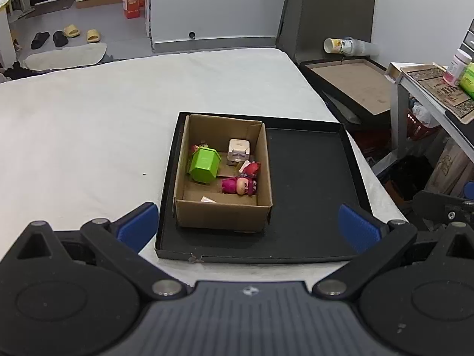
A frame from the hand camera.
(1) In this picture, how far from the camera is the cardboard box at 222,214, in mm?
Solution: 437 mm
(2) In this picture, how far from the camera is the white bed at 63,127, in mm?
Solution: 609 mm
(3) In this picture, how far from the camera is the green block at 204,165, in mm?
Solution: 515 mm
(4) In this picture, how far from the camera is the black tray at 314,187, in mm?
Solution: 589 mm
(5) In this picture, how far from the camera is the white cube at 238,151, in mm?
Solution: 562 mm
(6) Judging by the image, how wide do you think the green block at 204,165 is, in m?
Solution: 0.054 m
